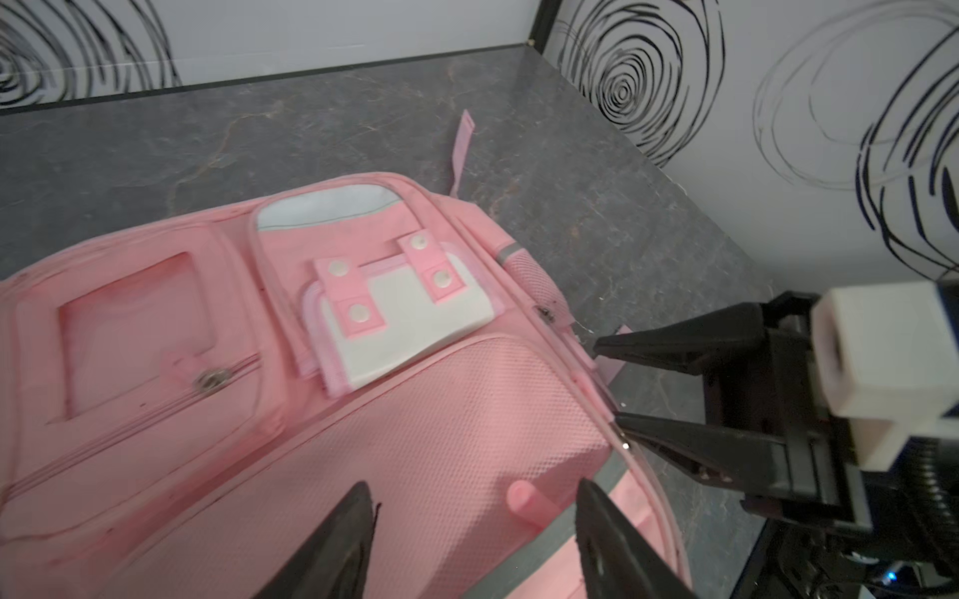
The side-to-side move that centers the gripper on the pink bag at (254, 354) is 116 millimeters to the left.
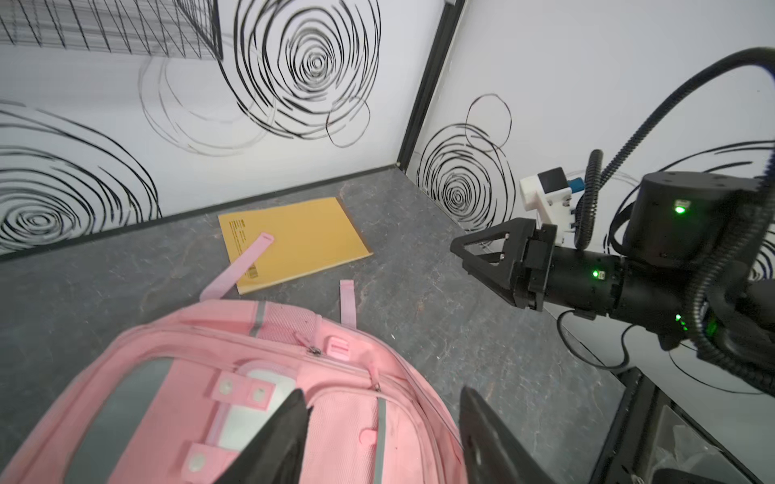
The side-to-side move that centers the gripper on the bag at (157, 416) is 230 millimeters to the left.
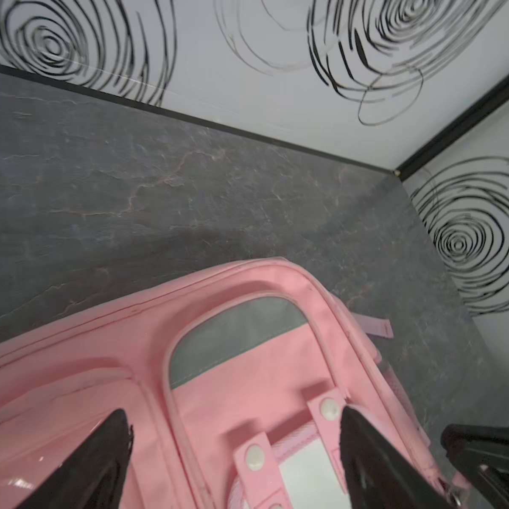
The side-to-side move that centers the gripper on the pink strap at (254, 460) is 12 millimeters to the right.
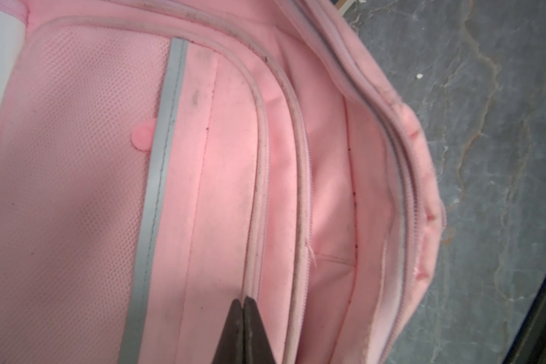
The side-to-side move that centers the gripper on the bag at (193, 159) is 25 millimeters to the left.
